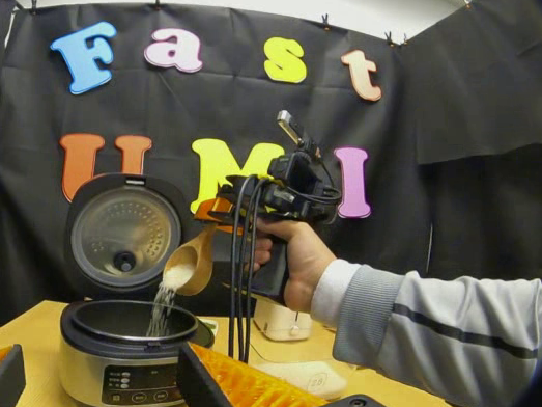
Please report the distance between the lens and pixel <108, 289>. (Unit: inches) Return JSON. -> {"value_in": 19.6}
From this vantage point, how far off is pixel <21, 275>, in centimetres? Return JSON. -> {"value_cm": 84.1}
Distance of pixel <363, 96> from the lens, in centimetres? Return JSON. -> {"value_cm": 138.3}
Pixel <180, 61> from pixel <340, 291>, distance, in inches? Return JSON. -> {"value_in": 44.3}
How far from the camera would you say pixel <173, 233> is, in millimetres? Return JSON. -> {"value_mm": 569}
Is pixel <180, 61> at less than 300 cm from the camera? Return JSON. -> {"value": true}
